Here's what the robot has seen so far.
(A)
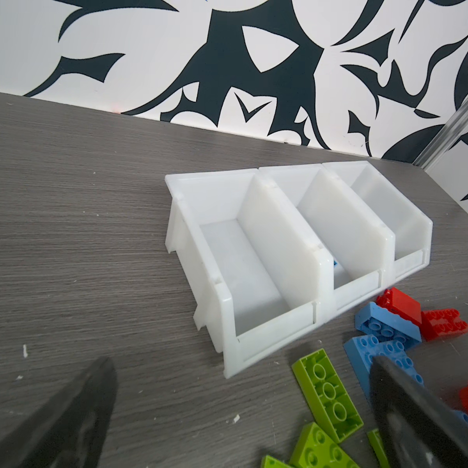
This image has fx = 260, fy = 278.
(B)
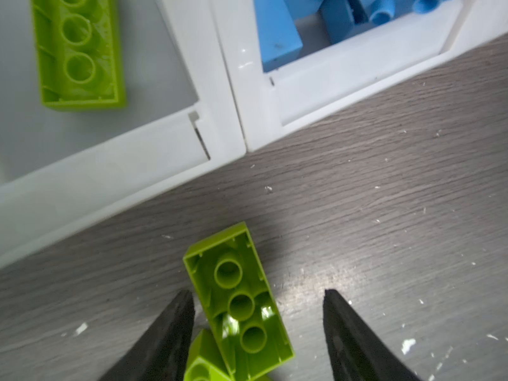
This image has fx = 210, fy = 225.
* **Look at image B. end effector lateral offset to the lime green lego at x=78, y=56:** Left: 0.080m
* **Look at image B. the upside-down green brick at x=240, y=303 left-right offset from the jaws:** Left: 0.007m
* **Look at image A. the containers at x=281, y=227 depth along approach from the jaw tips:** 0.203m
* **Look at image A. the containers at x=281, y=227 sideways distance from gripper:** Right: 0.052m
